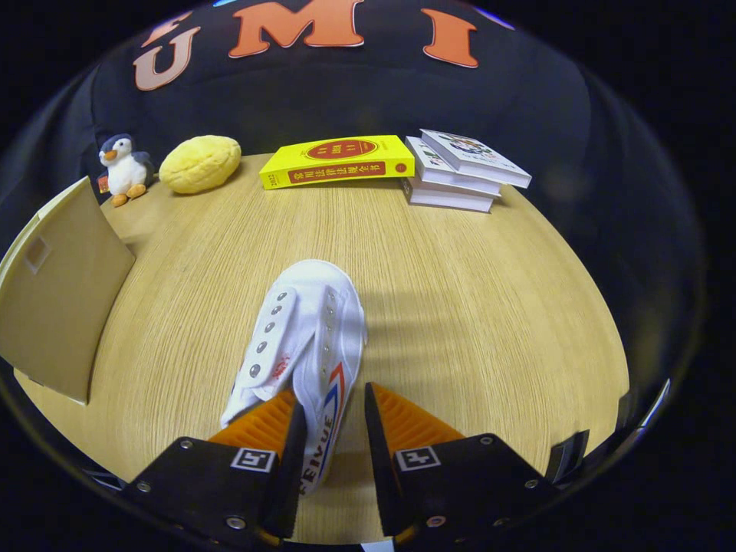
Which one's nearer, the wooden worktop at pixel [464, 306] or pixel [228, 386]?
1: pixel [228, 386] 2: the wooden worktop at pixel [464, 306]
1
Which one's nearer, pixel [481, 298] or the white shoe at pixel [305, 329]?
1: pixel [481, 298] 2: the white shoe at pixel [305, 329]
2
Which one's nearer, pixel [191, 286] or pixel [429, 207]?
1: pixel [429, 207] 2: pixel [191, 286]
2
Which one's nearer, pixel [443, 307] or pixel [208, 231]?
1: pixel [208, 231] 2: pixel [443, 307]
2
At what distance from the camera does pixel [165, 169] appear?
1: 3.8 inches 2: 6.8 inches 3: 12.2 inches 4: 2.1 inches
3
